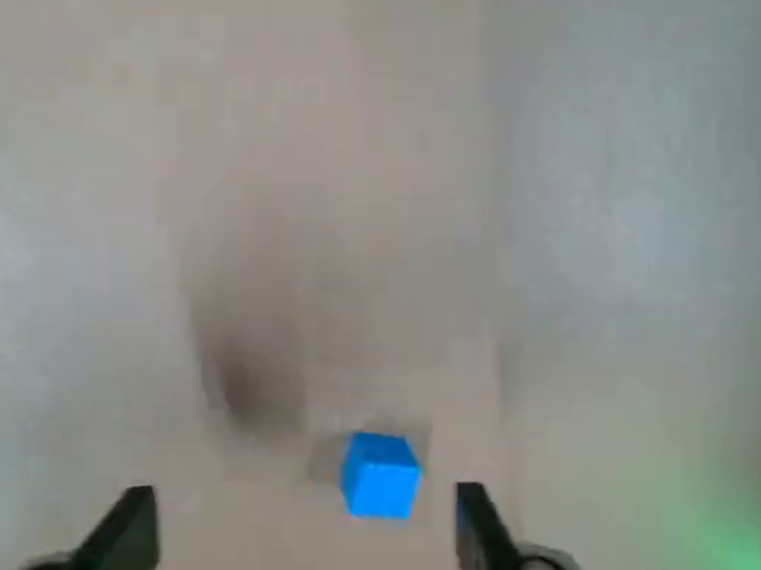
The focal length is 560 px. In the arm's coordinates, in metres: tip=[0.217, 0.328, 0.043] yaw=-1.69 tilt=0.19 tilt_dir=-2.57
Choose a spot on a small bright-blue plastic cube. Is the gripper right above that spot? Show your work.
Small bright-blue plastic cube: at (379, 466)
Spot straight below the gripper: (303, 418)
Gap right in the picture ≈ 0.025 m
Gap up in the picture ≈ -0.012 m
Picture right, in the arm's axes = (cos(yaw), sin(yaw)) = (cos(-1.69), sin(-1.69)) = (-0.119, -0.993)
Picture up, in the arm's axes = (-sin(yaw), cos(yaw)) = (0.993, -0.119)
Move = gap right * picture right + gap up * picture up = 0.025 * (-0.119, -0.993) + (-0.012) * (0.993, -0.119) = (-0.015, -0.023) m
New position = tip + move = (0.217, 0.328) + (-0.015, -0.023) = (0.202, 0.305) m
Length of the move = sqrt((-0.015)^2 + (-0.023)^2) = 0.027 m
Lined up (within 0.02 m)? 0.027 >= 0.02, so no
